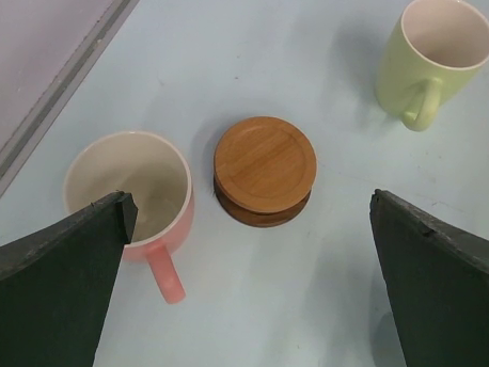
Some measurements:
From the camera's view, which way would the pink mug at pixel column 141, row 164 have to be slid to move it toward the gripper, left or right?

right

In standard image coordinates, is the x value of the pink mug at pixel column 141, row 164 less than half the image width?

yes

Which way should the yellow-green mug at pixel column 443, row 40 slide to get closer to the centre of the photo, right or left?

left

